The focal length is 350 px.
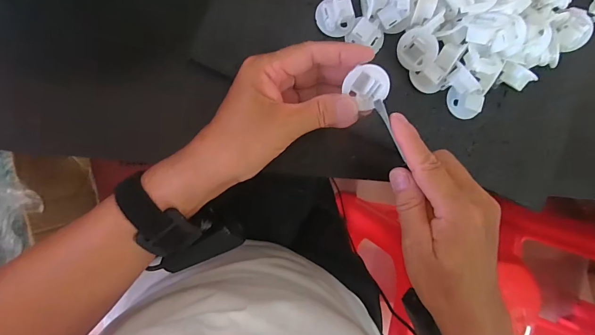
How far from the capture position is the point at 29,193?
0.396m

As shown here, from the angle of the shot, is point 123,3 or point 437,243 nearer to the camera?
point 437,243

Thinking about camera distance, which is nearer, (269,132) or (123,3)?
(269,132)

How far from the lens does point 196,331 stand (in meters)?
0.247

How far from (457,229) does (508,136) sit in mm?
142

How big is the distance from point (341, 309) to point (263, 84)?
0.231m

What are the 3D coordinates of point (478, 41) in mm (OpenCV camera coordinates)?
(143, -100, 275)

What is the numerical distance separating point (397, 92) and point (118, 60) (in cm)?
29.7

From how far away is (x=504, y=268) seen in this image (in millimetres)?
690

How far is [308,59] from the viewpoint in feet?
0.781

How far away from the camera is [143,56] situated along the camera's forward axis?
0.392m

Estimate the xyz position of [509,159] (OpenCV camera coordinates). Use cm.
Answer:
(19.0, -0.7, 31.2)

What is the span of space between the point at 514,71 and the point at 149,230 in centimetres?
31.9

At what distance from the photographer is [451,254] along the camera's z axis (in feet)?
0.726

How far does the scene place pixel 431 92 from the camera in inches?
11.85

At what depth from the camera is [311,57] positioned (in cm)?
23.7

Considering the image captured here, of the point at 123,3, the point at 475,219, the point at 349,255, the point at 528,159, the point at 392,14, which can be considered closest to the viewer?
the point at 475,219

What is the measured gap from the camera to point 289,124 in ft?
0.779

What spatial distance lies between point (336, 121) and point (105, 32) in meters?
0.276

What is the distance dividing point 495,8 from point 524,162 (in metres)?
0.135

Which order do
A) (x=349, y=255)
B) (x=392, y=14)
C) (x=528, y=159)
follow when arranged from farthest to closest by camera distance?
(x=349, y=255)
(x=528, y=159)
(x=392, y=14)

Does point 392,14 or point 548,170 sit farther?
point 548,170

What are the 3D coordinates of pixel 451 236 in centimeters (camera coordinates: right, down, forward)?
(9.9, 4.4, 22.3)
